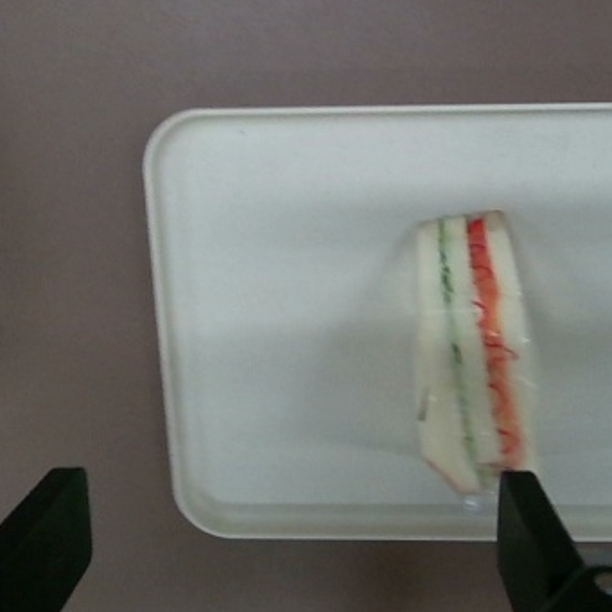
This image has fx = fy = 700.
how wide the sandwich at pixel (x=472, y=354) is? In centimetres, please. Number only.
5.9
Can you tell how far the tray at pixel (x=277, y=354) is from the camera? In centimetres, please. Number only.
41.7
Where along the depth axis is the sandwich at pixel (x=472, y=354), counting from the camera? In centimetres, please. Number only.
34.5
